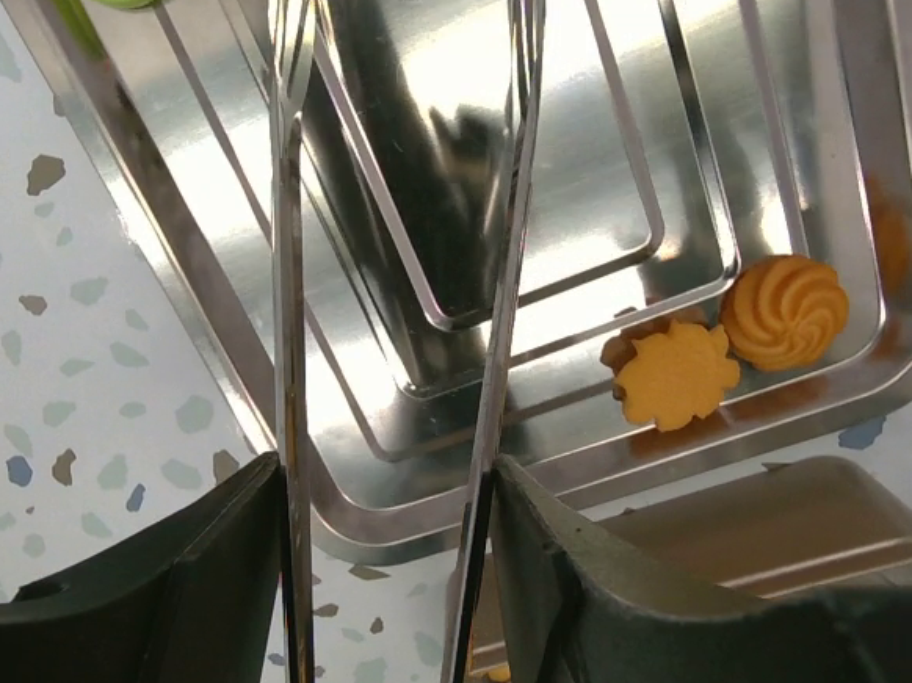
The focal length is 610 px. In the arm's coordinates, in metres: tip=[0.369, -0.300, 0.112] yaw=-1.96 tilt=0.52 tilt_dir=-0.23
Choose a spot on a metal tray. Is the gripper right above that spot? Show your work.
Metal tray: pixel (718, 116)
Spot straight below the gripper: (418, 348)
Error right in the picture ≈ 0.099 m
Error up in the picture ≈ 0.084 m
Picture right, in the arm's axes = (cos(yaw), sin(yaw)) = (cos(-1.96), sin(-1.96)) = (-0.379, -0.925)
Picture up, in the arm's axes = (-sin(yaw), cos(yaw)) = (0.925, -0.379)
Move = error right × picture right + error up × picture up = 0.099 × (-0.379, -0.925) + 0.084 × (0.925, -0.379) = (0.040, -0.123) m
Goal = tip + move = (0.369, -0.300) + (0.040, -0.123) = (0.409, -0.423) m
Length of the move = √(0.040² + (-0.123)²) = 0.129 m
Lined up (within 0.02 m)? 0.129 ≥ 0.02, so no
